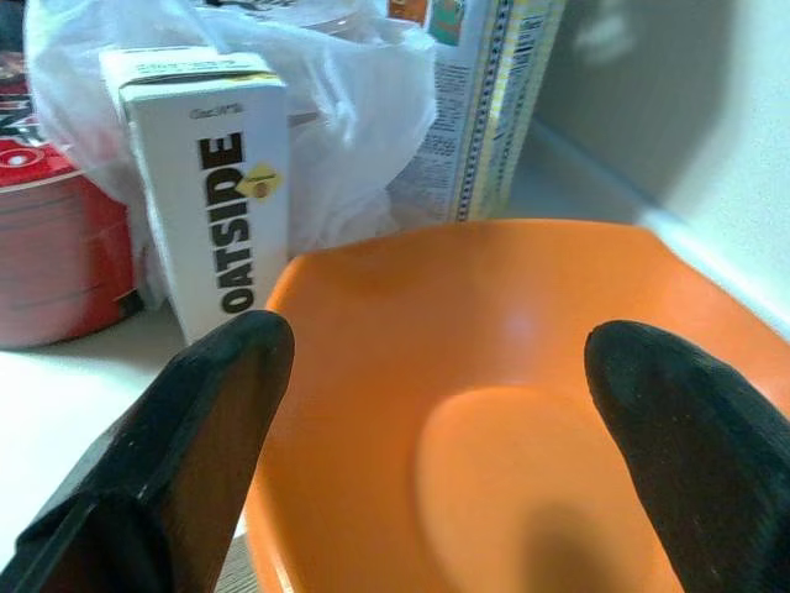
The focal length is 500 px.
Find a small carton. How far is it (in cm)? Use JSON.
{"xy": [204, 111], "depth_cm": 14.1}
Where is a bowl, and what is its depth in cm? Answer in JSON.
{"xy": [440, 456], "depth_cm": 18.8}
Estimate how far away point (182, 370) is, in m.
0.07
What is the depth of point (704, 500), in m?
0.07
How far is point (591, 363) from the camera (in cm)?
9.8
